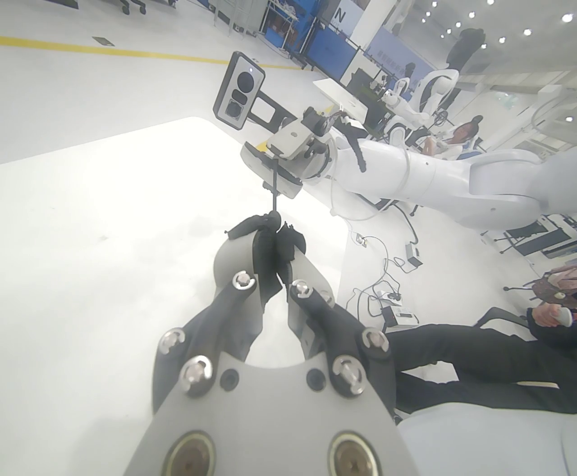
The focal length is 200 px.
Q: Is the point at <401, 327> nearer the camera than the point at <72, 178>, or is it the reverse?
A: The point at <72, 178>
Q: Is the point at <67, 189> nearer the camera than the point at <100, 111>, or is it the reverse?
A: The point at <67, 189>
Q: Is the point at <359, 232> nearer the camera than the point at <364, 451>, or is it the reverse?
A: The point at <364, 451>
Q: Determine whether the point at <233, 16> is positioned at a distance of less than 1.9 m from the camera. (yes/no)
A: No
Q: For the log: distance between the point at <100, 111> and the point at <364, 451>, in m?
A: 2.0 m
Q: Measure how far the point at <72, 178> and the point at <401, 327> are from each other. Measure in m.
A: 1.8 m
